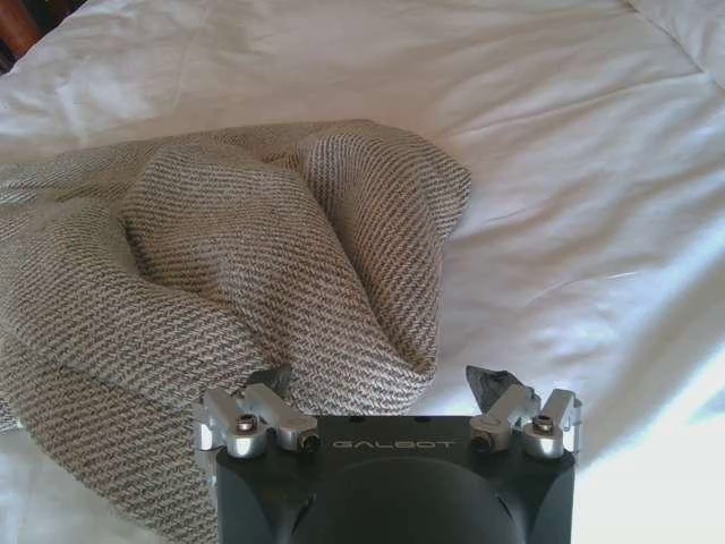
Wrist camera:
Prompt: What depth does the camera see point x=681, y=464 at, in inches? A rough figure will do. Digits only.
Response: 9

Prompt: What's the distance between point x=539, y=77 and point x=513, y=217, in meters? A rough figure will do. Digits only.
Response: 0.23

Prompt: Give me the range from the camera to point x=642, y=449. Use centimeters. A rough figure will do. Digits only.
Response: 23

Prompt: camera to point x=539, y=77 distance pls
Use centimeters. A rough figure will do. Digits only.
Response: 48

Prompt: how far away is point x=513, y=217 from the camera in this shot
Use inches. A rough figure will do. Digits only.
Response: 14

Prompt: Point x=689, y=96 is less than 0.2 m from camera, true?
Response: no

